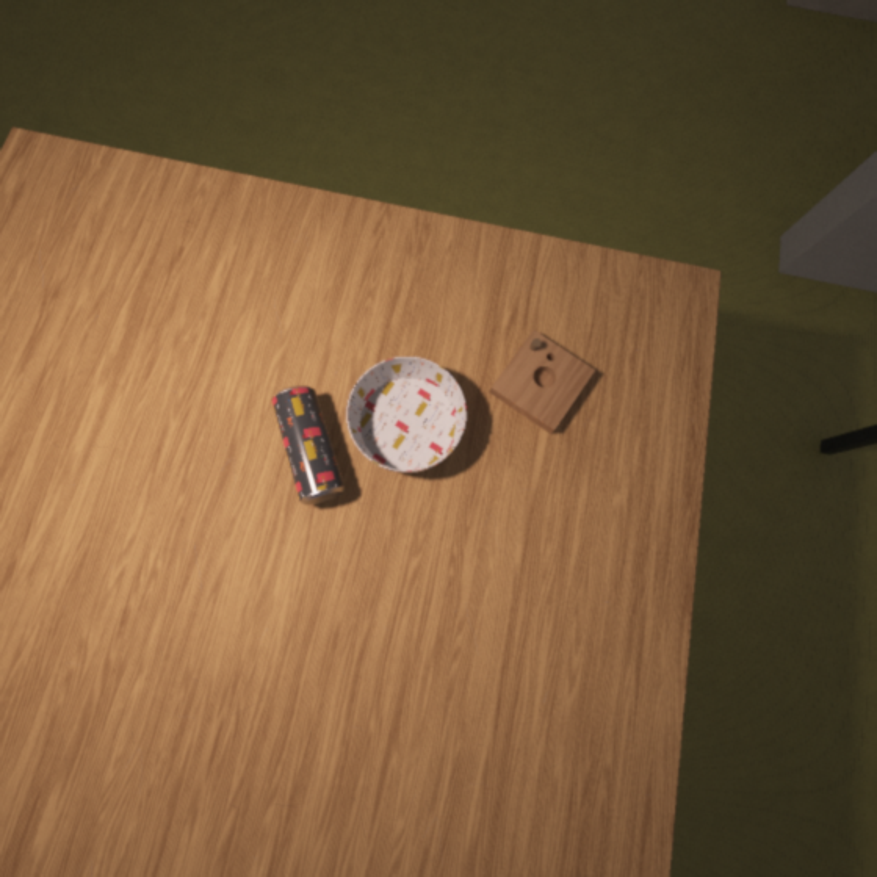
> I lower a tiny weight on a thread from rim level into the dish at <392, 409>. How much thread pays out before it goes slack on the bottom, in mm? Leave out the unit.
47
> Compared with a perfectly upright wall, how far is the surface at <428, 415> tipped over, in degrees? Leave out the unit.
90
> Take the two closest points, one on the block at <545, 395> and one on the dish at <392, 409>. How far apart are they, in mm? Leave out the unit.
46
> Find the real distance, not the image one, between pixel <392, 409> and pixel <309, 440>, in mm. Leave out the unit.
114
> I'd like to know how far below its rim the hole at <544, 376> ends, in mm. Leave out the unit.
16
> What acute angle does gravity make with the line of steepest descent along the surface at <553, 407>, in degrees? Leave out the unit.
90
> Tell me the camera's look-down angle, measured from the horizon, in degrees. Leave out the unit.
77
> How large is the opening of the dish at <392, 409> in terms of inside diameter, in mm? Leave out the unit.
136
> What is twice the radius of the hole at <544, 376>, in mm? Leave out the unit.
29
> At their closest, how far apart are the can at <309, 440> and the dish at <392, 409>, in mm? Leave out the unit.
28
